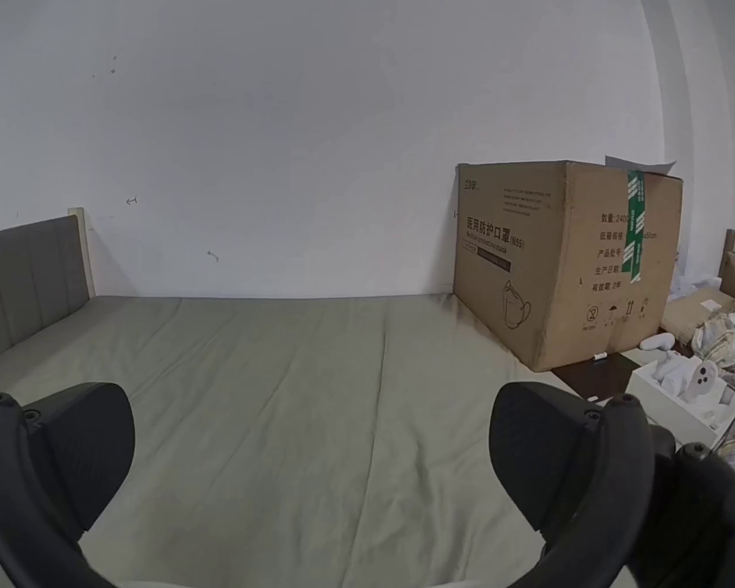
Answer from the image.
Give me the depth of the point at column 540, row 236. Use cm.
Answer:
I'd say 73.6 cm.
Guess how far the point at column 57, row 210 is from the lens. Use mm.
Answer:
Looks like 930 mm.
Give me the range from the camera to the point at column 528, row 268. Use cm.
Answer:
I'd estimate 79.5 cm.
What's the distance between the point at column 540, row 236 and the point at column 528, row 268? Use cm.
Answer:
About 9.2 cm apart.
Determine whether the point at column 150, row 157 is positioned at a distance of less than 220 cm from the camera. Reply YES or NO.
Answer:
YES
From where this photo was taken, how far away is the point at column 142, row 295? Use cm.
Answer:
It's 112.5 cm away.
